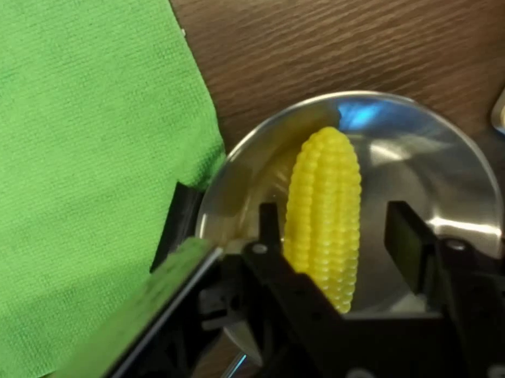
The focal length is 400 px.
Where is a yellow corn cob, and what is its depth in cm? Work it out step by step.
Position in the image: (322, 216)
Opposite edges: (286, 216), (359, 221)
Apparent size = √((359 − 286)² + (221 − 216)²) = 73 px
Actual size ≈ 3.1 cm
Distance from the camera = focal length × actual size / apparent size = 400 × 3.1 / 73 = 17.0 cm
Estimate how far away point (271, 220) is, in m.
0.15
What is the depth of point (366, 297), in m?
0.20
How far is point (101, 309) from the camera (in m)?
0.20
